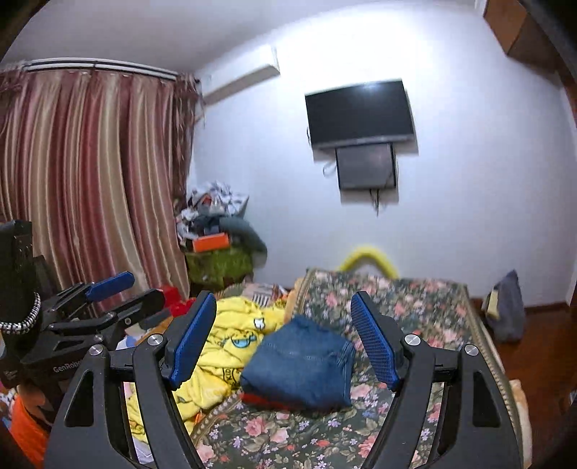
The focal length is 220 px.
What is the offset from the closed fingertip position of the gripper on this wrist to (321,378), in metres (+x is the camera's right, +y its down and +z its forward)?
(0.085, 0.265, 0.278)

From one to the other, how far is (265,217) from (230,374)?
1.488 metres

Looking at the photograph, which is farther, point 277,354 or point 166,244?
point 166,244

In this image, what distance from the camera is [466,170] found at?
1.034m

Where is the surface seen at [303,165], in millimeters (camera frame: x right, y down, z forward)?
(162, -564, 1621)

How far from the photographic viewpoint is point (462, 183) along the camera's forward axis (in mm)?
1071

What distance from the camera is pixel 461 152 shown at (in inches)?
40.29

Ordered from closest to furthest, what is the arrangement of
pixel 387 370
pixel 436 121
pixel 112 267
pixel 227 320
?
pixel 387 370 < pixel 227 320 < pixel 436 121 < pixel 112 267

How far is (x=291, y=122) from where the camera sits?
1579 millimetres

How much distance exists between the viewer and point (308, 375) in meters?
0.414

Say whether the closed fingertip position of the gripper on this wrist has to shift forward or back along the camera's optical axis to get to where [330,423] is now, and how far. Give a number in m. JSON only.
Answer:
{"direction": "forward", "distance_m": 0.183}

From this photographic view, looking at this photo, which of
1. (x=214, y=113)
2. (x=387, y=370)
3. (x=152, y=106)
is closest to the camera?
(x=387, y=370)

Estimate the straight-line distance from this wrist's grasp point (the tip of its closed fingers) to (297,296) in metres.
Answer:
0.665

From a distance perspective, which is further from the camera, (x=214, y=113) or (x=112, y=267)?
(x=214, y=113)

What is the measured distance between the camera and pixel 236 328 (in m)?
0.642

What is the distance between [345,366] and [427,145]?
1413mm

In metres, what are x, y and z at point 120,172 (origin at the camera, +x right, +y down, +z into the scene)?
(-1.319, -0.547, 1.402)

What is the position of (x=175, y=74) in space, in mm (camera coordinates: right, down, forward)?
(-1146, -1775, 1697)

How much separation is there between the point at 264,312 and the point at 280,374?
339 millimetres

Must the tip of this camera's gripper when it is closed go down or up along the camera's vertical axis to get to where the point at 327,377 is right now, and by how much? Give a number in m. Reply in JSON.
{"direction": "down", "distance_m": 0.264}

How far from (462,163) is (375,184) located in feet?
2.169

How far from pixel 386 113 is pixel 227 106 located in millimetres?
1465

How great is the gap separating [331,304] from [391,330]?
0.698 metres

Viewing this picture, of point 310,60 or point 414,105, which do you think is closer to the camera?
point 414,105

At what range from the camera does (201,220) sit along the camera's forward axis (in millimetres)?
1700

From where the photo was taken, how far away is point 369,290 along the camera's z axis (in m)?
0.793

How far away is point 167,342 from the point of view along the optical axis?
0.069 meters
